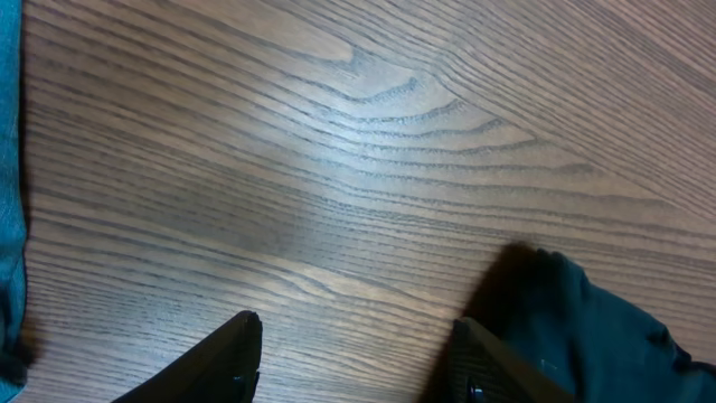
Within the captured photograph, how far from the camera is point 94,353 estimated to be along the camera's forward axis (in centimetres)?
19.0

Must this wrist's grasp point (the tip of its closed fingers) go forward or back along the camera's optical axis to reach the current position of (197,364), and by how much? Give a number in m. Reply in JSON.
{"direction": "back", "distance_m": 0.031}

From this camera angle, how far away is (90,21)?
160 mm

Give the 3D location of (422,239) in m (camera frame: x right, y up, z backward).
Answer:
(0.039, -0.023, -0.228)

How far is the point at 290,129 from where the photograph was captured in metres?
0.19

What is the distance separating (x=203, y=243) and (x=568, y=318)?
8.40 inches

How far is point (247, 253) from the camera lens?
0.659ft

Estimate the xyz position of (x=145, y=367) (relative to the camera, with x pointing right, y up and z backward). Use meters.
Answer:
(-0.118, -0.091, -0.199)

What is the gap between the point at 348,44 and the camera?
0.19 meters

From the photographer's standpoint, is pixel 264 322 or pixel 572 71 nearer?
pixel 264 322

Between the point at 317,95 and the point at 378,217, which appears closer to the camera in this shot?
the point at 317,95

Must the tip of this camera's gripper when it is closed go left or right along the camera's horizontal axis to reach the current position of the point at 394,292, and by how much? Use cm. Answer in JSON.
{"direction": "right", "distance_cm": 2.3}

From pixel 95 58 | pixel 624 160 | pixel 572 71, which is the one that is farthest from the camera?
pixel 624 160

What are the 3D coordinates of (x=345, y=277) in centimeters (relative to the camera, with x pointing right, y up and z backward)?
(-0.9, -4.5, -22.0)

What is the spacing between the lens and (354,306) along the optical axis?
22.5 cm

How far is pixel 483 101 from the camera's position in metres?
0.22

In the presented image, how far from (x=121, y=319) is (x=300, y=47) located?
17.1cm

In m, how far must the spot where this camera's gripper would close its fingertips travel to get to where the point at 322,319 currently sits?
0.13

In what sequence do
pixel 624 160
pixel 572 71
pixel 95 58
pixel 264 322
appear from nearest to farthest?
1. pixel 95 58
2. pixel 264 322
3. pixel 572 71
4. pixel 624 160

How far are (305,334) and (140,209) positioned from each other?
11.6 centimetres

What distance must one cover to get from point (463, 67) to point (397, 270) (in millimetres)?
128

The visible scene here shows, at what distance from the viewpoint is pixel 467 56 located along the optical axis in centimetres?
21.1

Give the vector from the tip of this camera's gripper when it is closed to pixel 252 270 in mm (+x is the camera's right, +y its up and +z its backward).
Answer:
(-59, -4, -108)

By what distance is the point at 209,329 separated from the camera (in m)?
0.20

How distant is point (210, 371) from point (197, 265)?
0.14 metres

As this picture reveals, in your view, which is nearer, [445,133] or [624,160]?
[445,133]

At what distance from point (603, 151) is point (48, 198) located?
1.083 feet
